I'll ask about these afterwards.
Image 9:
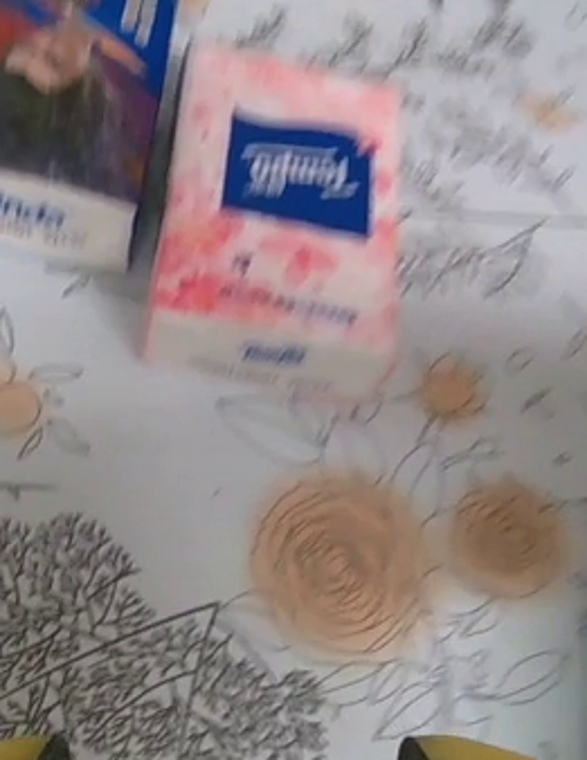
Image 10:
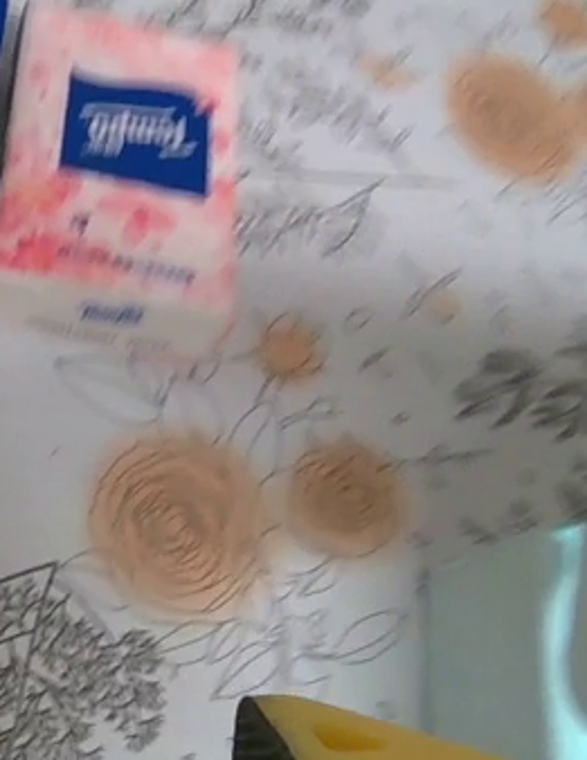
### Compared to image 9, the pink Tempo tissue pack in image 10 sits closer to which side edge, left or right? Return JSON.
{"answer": "left"}

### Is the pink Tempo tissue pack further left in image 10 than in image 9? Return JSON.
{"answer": "yes"}

